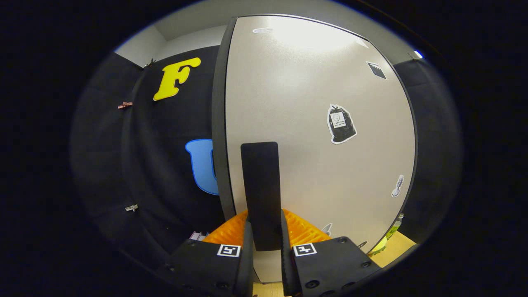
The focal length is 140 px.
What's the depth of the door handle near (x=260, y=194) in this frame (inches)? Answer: about 4.1 inches
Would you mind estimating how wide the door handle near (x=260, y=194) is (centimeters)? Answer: about 2.7 centimeters
